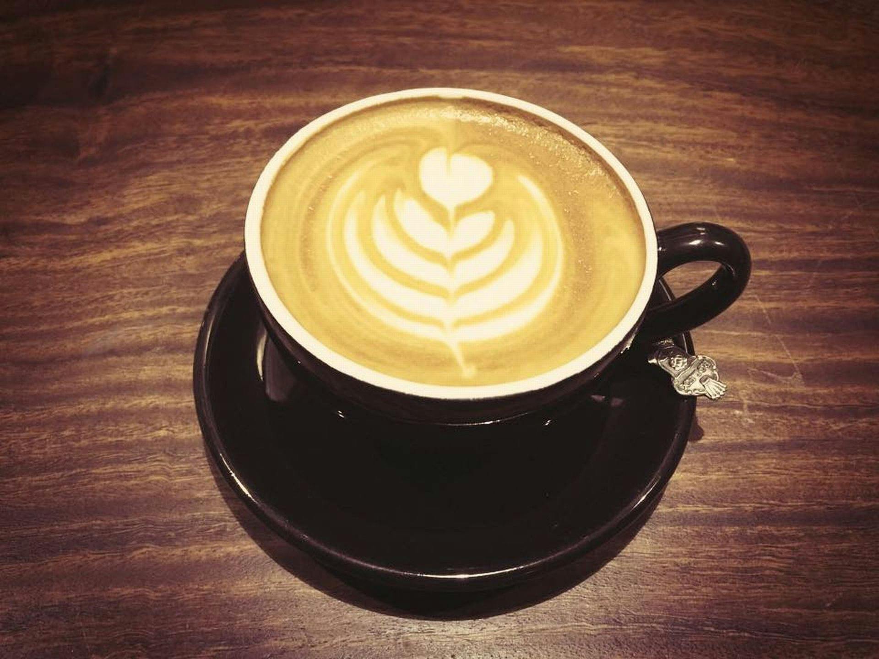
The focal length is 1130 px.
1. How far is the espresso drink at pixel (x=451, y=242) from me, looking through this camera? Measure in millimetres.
roughly 317 mm
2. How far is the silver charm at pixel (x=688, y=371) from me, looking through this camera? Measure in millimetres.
roughly 328 mm
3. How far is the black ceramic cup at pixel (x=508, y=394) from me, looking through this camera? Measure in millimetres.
roughly 277 mm
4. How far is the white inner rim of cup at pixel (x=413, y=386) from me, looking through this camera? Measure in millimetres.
roughly 277 mm
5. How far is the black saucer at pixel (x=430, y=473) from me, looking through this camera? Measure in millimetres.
roughly 317 mm
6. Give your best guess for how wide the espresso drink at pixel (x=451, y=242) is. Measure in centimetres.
roughly 10.6 cm
